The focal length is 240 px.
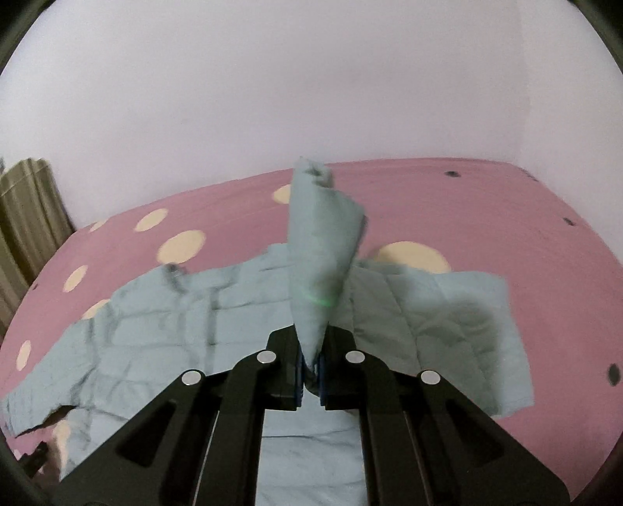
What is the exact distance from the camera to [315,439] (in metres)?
0.147

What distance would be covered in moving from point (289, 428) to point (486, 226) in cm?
41.5

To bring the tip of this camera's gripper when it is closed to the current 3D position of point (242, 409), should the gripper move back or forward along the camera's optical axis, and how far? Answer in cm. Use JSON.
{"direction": "back", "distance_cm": 7.3}

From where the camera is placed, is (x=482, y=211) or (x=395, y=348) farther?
(x=482, y=211)

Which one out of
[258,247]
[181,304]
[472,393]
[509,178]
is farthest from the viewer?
[509,178]

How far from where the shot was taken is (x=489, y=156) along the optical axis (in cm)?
53.9

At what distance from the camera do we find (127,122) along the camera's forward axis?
1.551 ft

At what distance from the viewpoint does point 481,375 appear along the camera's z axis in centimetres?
17.0

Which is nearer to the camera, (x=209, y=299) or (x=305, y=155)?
(x=209, y=299)

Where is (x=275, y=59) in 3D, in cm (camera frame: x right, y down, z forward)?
(-8.3, -44.4, 41.8)

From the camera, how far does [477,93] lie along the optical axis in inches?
16.69

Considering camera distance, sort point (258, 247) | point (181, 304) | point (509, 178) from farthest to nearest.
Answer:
1. point (509, 178)
2. point (258, 247)
3. point (181, 304)

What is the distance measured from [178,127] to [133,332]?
529 millimetres

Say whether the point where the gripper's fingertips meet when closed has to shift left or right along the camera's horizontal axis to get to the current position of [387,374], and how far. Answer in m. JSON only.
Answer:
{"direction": "right", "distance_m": 0.024}

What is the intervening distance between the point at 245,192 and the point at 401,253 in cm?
37.6

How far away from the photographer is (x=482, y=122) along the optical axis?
0.476m

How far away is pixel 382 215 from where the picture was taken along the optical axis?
1.298 feet

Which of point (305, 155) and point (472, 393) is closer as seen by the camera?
point (472, 393)

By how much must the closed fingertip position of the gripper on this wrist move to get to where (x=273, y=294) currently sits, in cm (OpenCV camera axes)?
(-4.4, 0.8, 13.7)

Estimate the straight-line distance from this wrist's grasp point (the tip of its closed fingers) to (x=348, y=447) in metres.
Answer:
0.111

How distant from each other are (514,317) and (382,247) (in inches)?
8.29

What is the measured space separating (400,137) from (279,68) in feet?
1.118

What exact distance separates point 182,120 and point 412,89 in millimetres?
585

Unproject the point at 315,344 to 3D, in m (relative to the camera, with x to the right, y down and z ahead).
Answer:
(0.001, 0.035, 0.090)

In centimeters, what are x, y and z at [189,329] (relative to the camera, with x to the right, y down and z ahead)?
(-13.9, 8.5, 24.0)

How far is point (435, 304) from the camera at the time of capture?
23.4 centimetres

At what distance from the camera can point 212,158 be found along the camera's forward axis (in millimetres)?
571
